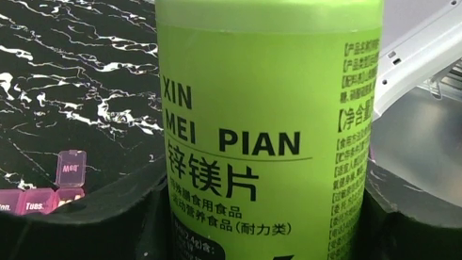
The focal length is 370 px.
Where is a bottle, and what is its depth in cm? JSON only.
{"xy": [270, 12], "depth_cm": 6.0}
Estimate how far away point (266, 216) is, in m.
0.07
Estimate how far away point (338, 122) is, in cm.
7.1
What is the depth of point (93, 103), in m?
0.50
